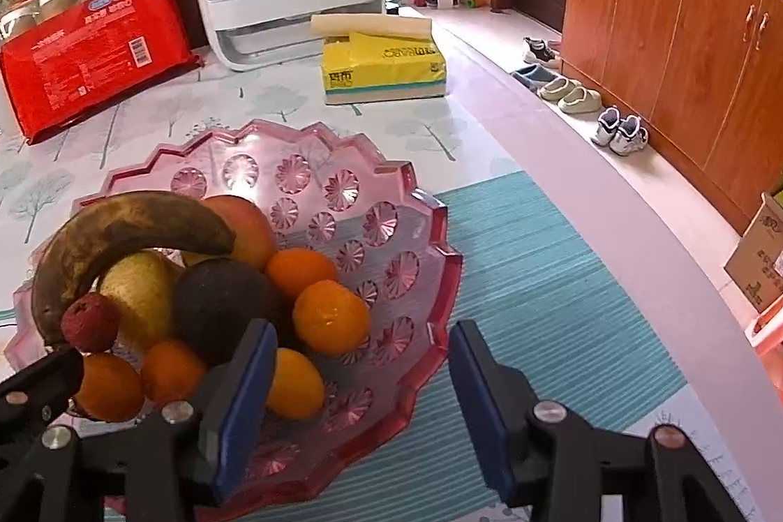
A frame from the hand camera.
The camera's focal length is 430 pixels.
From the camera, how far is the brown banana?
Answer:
20.1 cm
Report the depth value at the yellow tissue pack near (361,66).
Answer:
43.3 cm
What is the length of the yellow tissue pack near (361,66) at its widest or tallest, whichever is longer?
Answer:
13.3 cm
